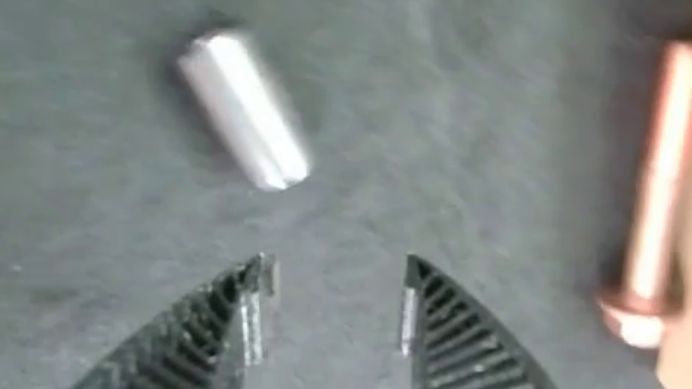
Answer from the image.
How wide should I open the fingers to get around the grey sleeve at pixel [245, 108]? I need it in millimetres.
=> 21 mm
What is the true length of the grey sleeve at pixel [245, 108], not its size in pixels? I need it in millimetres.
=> 48 mm
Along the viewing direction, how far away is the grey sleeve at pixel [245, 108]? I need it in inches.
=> 7.0 in
